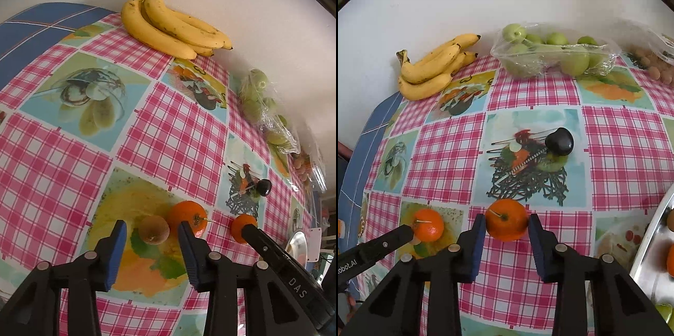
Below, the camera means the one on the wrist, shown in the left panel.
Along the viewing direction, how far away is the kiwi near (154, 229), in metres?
0.125 metres

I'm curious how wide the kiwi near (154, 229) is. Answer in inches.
1.0 inches

